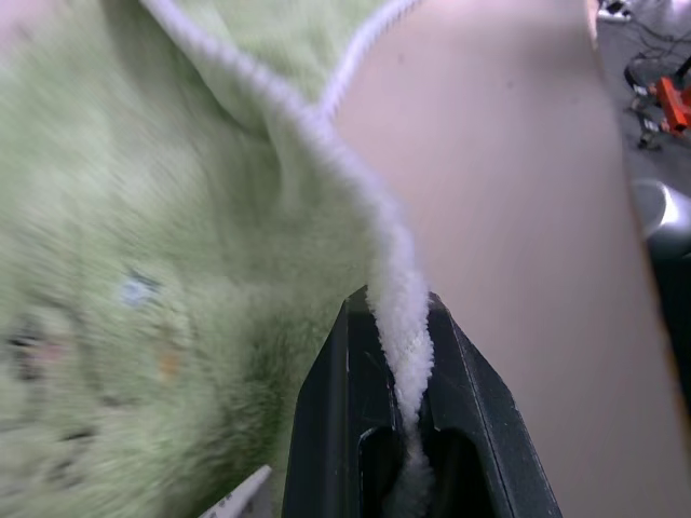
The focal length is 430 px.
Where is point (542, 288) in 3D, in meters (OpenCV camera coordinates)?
(0.068, 0.010, 0.146)

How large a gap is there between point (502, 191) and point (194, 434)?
14.4 centimetres

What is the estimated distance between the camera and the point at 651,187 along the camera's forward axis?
1.233ft

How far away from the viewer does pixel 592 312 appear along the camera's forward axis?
0.145 meters

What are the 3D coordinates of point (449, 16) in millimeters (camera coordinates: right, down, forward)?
(63, -151, 258)

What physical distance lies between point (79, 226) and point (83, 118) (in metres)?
0.054

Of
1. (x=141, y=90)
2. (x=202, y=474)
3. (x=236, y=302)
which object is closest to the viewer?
(x=202, y=474)

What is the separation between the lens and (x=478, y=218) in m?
0.161

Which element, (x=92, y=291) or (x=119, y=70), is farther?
(x=119, y=70)

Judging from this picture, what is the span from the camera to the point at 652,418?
12.6cm

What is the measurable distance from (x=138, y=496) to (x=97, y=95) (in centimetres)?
13.5

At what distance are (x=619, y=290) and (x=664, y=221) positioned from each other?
0.816ft

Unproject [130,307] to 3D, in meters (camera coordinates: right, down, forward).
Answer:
(-0.048, 0.010, 0.094)

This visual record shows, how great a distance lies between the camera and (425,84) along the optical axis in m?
0.209

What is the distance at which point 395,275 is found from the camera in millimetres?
72

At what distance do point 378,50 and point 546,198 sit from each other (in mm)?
115

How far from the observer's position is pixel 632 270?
0.161 meters

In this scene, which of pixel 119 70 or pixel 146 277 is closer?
pixel 146 277

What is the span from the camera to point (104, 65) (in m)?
0.159

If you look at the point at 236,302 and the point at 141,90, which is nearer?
the point at 236,302

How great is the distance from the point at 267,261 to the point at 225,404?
36 mm

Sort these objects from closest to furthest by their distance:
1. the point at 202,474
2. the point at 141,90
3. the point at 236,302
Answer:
1. the point at 202,474
2. the point at 236,302
3. the point at 141,90

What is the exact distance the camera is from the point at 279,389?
0.089m
